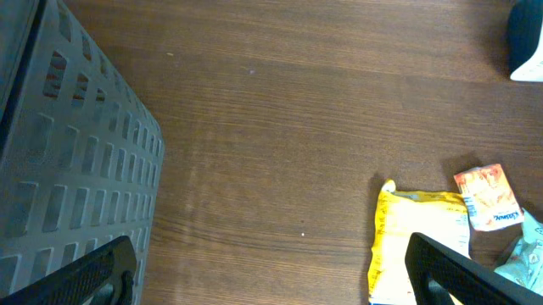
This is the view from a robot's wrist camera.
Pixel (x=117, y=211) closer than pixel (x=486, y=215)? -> Yes.
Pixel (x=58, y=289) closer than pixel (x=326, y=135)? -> Yes.
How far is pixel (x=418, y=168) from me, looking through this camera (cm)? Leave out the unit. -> 38.0
